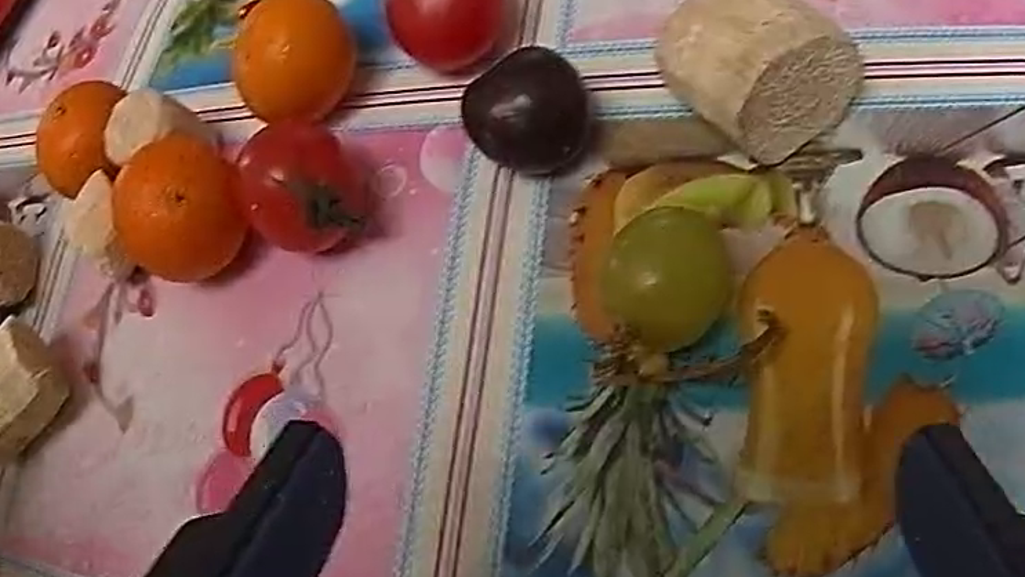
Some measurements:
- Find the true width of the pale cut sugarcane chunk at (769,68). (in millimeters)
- Roughly 43 mm
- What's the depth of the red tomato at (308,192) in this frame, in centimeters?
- Roughly 17.9 cm
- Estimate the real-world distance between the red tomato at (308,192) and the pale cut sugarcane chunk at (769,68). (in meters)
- Roughly 0.102 m
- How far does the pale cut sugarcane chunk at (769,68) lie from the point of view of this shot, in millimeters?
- Roughly 165 mm
